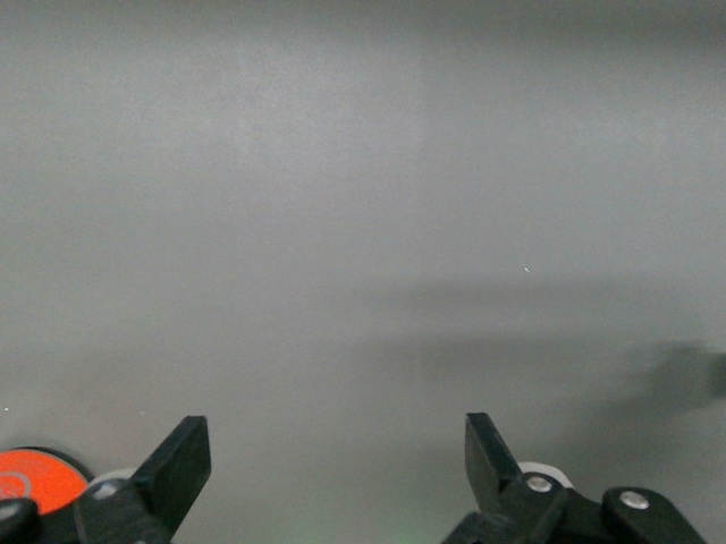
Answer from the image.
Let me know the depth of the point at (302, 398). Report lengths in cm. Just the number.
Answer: 59.2
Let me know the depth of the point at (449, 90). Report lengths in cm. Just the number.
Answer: 51.3
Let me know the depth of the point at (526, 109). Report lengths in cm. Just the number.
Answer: 51.8
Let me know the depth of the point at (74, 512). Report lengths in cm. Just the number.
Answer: 10.1
